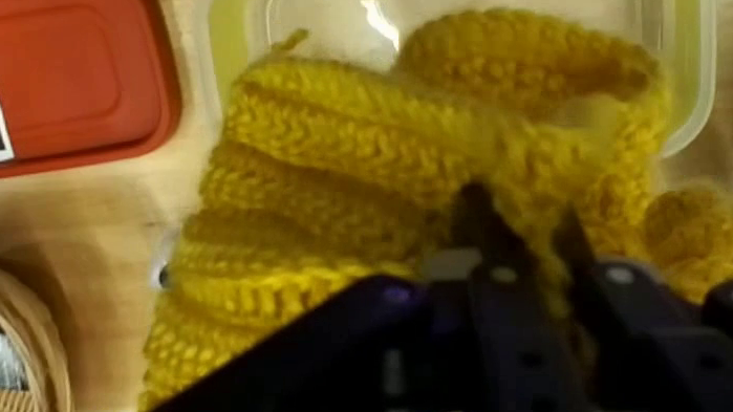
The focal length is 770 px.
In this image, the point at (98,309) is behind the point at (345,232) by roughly 34 centimetres.
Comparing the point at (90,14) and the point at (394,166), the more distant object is the point at (90,14).
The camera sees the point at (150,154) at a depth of 47 centimetres.
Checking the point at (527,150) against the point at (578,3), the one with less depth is the point at (527,150).
